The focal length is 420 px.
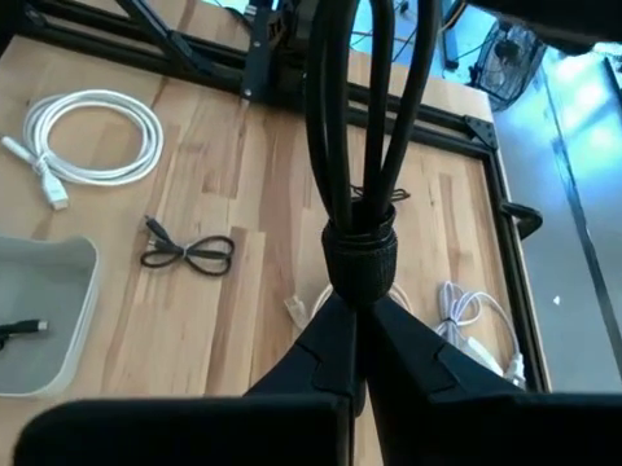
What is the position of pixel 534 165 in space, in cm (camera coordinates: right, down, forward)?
(122.0, -37.1, 225.2)

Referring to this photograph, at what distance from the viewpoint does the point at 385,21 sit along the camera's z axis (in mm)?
83

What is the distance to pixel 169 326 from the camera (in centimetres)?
45.2

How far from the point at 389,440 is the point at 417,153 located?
26.01 inches

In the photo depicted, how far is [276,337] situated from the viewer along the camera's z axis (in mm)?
481

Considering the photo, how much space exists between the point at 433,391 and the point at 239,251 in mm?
471

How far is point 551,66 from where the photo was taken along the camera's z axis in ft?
9.306

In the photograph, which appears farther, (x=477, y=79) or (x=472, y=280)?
(x=477, y=79)

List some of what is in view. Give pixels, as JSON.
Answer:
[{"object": "wrapped band", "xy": [362, 259]}, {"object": "bundled black USB cable", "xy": [401, 196]}]

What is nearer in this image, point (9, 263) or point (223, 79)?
point (9, 263)

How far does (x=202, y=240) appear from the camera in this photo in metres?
0.504

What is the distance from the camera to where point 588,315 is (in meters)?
1.843

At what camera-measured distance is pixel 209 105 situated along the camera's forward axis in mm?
609

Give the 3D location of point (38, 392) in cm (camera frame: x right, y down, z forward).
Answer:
(-21.2, 12.4, 32.9)

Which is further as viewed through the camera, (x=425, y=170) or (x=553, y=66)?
(x=553, y=66)

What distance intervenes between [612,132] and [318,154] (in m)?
3.296

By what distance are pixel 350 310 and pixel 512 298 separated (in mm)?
593

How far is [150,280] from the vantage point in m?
0.468
